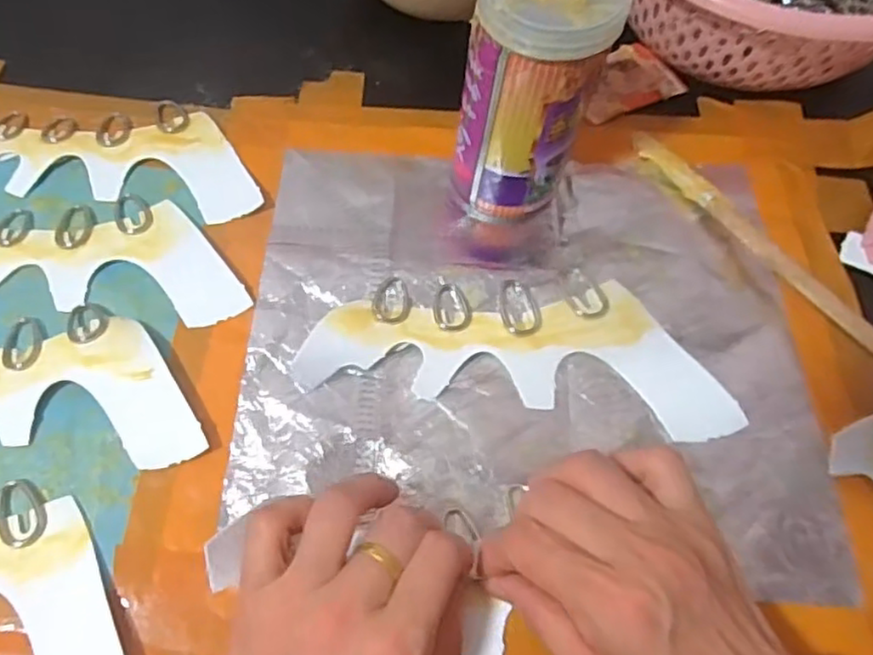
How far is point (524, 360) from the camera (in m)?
0.344
